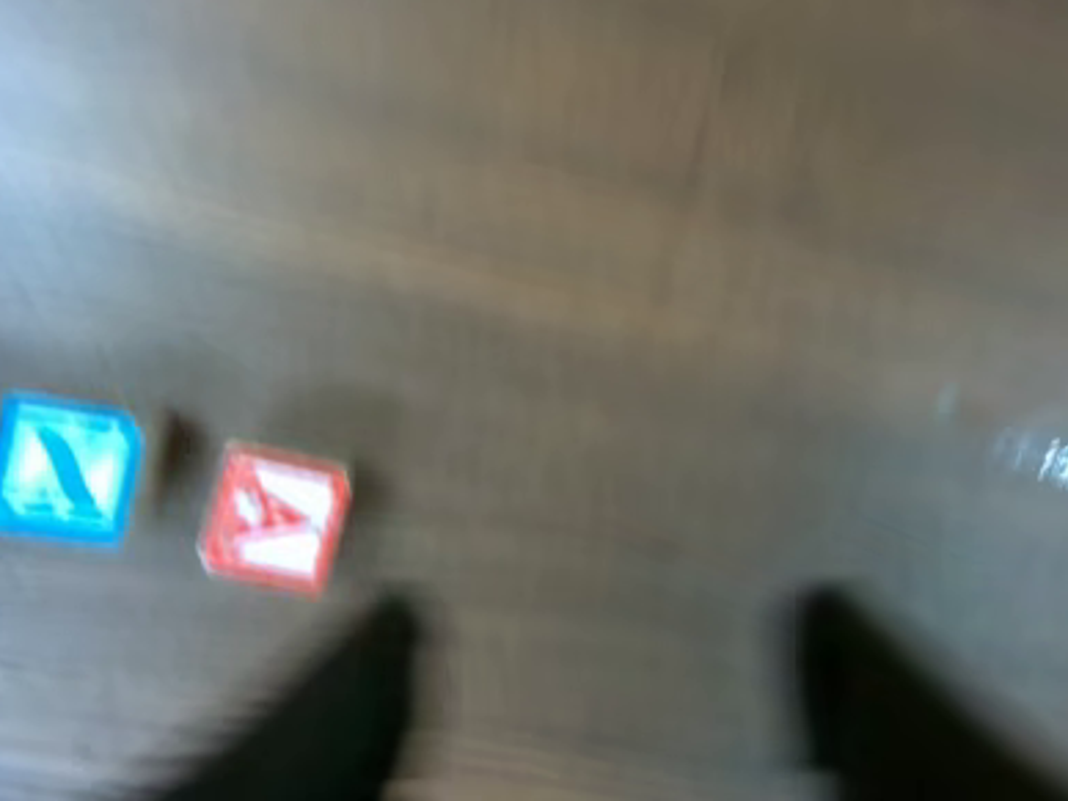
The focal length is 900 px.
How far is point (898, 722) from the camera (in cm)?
6.5
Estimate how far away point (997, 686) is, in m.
0.306
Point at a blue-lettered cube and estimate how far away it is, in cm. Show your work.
Location: (64, 447)
Edge pixels: (52, 539), (74, 403)
Apparent size = sqrt((74 - 52)**2 + (539 - 403)**2) = 138 px
True size ~ 3.2 cm
Depth = focal length * true size / apparent size = 900 * 3.2 / 138 = 20.9 cm
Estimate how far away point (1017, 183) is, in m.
0.310
